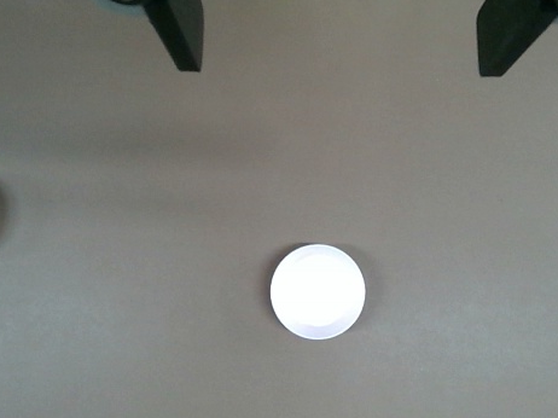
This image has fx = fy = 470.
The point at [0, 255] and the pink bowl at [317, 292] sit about forty-three centimetres from each other.
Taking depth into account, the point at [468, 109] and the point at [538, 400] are forty-one centimetres apart.
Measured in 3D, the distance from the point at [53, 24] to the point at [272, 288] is fifty centimetres.
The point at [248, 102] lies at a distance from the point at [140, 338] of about thirty-five centimetres.
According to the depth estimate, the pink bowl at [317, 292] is sixty-two centimetres from the camera.
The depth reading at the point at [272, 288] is sixty centimetres.
